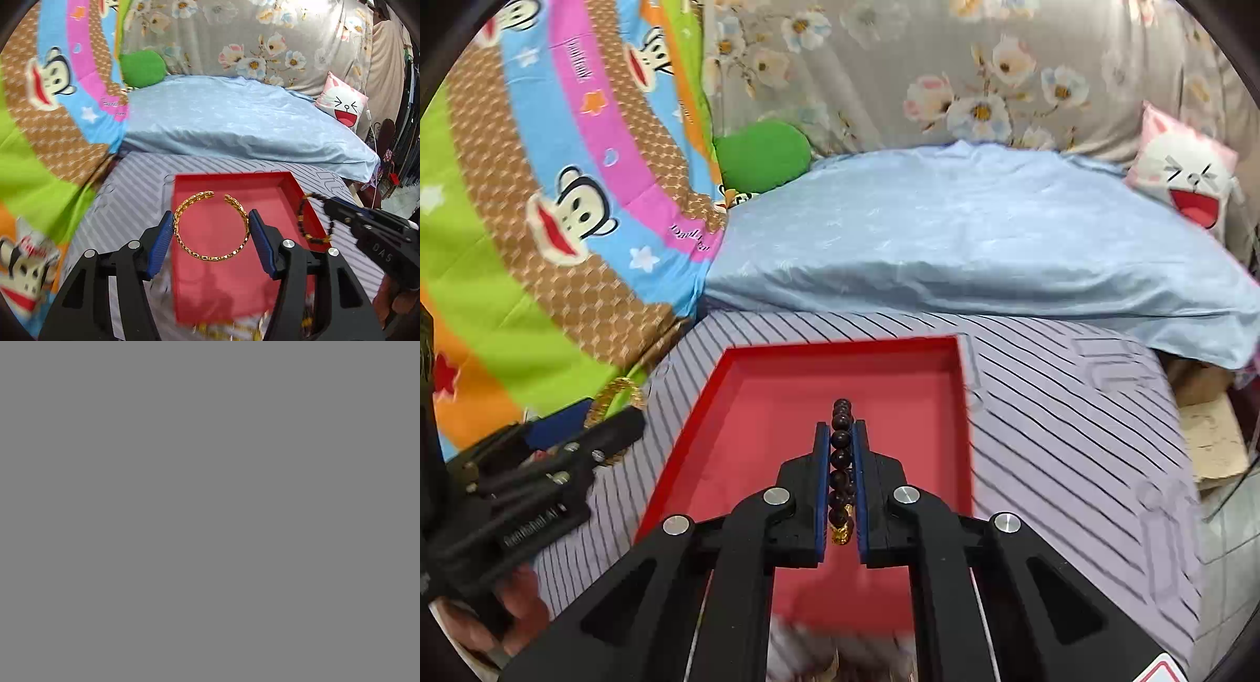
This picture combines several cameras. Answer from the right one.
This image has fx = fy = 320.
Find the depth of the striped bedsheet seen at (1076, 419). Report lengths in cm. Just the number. 23.5
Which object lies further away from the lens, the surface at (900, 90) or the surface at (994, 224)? surface at (900, 90)
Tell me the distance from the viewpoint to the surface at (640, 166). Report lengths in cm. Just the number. 53.8
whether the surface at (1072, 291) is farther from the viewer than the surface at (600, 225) no
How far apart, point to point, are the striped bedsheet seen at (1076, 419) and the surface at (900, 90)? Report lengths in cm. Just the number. 107.7
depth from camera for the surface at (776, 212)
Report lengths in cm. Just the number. 72.9
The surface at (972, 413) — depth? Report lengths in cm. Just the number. 27.2
